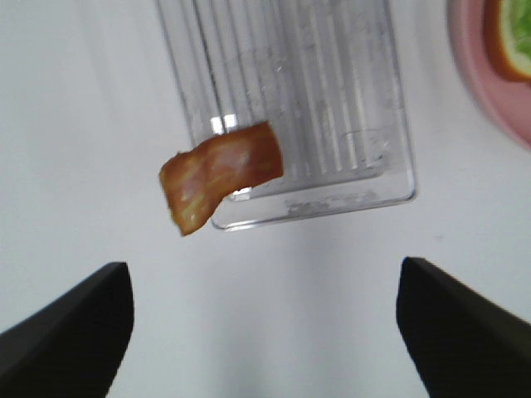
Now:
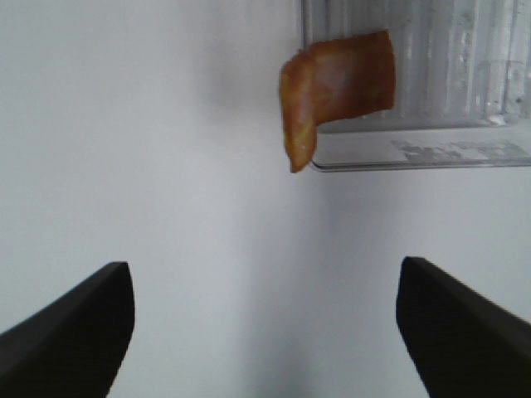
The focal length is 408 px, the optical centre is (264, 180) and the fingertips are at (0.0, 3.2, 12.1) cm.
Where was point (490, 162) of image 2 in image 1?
[347, 209]
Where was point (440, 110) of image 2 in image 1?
[320, 173]
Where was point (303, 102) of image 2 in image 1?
[188, 185]
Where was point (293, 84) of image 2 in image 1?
[172, 176]
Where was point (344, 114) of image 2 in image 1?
[248, 184]
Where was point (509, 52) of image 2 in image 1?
[362, 124]
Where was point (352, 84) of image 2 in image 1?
[248, 163]
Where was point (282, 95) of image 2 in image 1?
[163, 185]
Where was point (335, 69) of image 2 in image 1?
[234, 153]
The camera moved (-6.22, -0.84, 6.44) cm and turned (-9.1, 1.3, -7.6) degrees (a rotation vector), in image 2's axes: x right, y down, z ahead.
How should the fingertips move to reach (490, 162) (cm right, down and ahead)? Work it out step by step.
Same point in image 1: (347, 209)
Lens distortion: small
With the camera's turn undone = (347, 209) rotated by (9.1, -1.3, 7.6) degrees = (337, 154)
Disparity in x = 337 - 490 = -153 px
Pixels from centre = 337 - 264 = 73 px
Depth = (focal length × move right - pixels from centre × move ahead) / disparity = (408 × (-6.22) - 73 × 6.44) / (-153) = (-2537.76 - 470.12) / (-153) = -3007.88 / (-153) = 19.7 cm
Right of the camera = (x - centre x) × depth / focal length = (490 - 264) × 19.7 / 408 = 10.9 cm
Down from the camera = (y - centre y) × depth / focal length = (162 - 180) × 19.7 / 408 = -0.9 cm
From the fingertips = (right, down, depth) - fingertips = (10.9, -0.9, 19.7) - (0.0, 3.2, 12.1) = (10.9, -4.1, 7.6) cm
Between the fingers? no
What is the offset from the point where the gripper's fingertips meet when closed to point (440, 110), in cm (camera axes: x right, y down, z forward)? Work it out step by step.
Same point in image 1: (320, 173)
Lens distortion: small
With the camera's turn undone = (320, 173) rotated by (9.1, -1.3, 7.6) degrees = (316, 115)
Disparity in x = 316 - 440 = -124 px
Pixels from centre = 316 - 264 = 52 px
Depth = (focal length × move right - pixels from centre × move ahead) / disparity = (408 × (-6.22) - 52 × 6.44) / (-124) = (-2537.76 - 334.88) / (-124) = -2872.64 / (-124) = 23.2 cm
Right of the camera = (x - centre x) × depth / focal length = (440 - 264) × 23.2 / 408 = 10.0 cm
Down from the camera = (y - centre y) × depth / focal length = (110 - 180) × 23.2 / 408 = -4.0 cm
From the fingertips = (right, down, depth) - fingertips = (10.0, -4.0, 23.2) - (0.0, 3.2, 12.1) = (10.0, -7.2, 11.1) cm
Between the fingers? no
